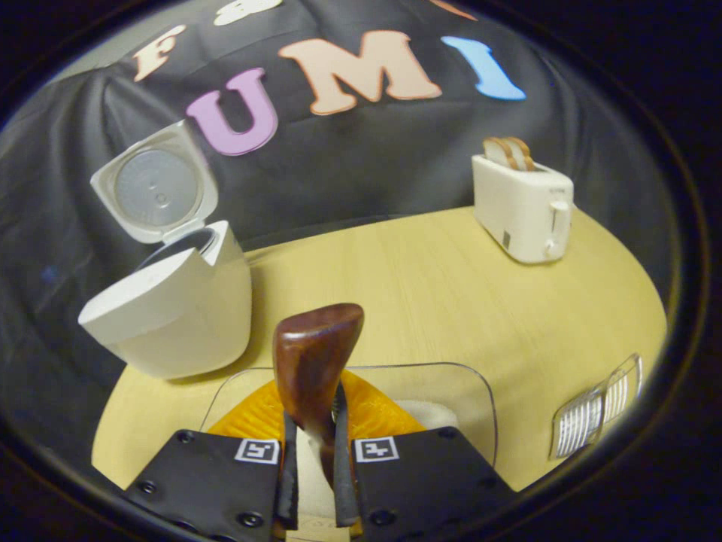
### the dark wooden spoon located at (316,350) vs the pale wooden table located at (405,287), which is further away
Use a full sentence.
Of the dark wooden spoon located at (316,350) and the pale wooden table located at (405,287), the one farther from the camera is the pale wooden table.

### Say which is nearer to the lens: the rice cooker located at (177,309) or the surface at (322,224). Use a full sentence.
Comparing the rice cooker located at (177,309) with the surface at (322,224), the nearer to the camera is the rice cooker located at (177,309).

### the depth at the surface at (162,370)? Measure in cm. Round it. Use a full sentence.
The z-distance from the camera to the surface at (162,370) is 22 cm.

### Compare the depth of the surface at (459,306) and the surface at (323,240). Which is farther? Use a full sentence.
Between the surface at (459,306) and the surface at (323,240), the object deeper in the scene is the surface at (323,240).

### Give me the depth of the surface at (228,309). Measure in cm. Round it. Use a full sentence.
In this image, the depth of the surface at (228,309) is roughly 25 cm.

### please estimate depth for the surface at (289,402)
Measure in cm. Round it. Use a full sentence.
In camera coordinates, the surface at (289,402) has a depth of 8 cm.

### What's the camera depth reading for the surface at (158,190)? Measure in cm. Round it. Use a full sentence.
The estimated depth of the surface at (158,190) from the camera is 30 cm.

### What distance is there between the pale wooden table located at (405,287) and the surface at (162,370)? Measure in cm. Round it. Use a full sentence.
The actual distance between the pale wooden table located at (405,287) and the surface at (162,370) is close to 40 cm.

